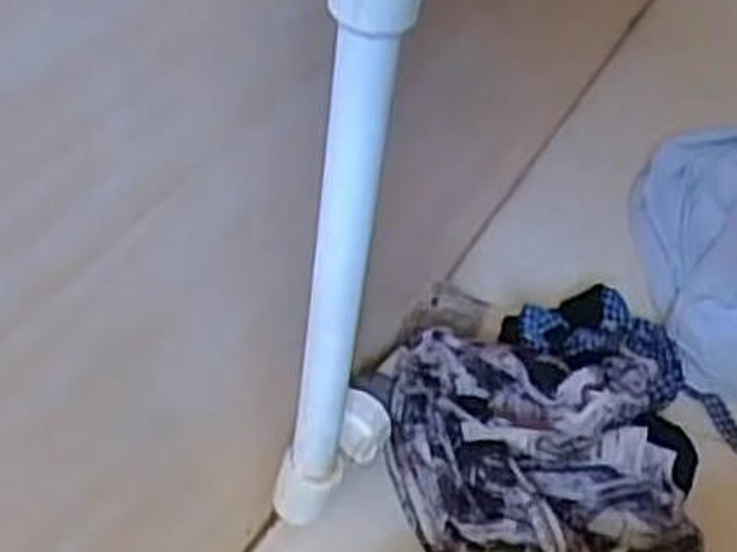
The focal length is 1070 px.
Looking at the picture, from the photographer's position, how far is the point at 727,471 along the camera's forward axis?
718mm

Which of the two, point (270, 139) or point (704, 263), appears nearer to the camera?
point (270, 139)

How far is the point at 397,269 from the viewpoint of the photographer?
0.806m

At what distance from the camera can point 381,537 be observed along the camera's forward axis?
0.679m

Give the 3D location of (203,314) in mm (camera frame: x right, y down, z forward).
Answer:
(-85, 20, 552)

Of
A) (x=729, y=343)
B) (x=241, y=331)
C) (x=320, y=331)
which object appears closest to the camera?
(x=320, y=331)

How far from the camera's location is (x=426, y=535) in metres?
0.637

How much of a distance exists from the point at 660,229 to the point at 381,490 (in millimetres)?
363

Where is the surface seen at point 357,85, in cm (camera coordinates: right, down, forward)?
(-0.5, -7.7, 43.3)

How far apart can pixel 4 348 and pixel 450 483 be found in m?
0.306

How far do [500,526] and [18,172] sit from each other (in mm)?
342

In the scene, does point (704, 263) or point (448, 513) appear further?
point (704, 263)

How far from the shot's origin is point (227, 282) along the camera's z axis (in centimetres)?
56.6

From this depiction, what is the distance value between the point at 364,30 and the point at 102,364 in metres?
0.187

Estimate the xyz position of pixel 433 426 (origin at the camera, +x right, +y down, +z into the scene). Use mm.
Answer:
(40, 92, 652)

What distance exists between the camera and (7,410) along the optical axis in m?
0.417

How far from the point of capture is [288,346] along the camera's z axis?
24.22 inches

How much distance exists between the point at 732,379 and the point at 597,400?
174mm

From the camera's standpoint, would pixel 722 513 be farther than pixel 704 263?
No

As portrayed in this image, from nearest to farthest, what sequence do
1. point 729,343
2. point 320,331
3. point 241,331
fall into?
point 320,331, point 241,331, point 729,343

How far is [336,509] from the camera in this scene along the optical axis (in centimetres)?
68.5

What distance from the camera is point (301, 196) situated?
1.931ft

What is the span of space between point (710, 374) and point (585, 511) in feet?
0.659
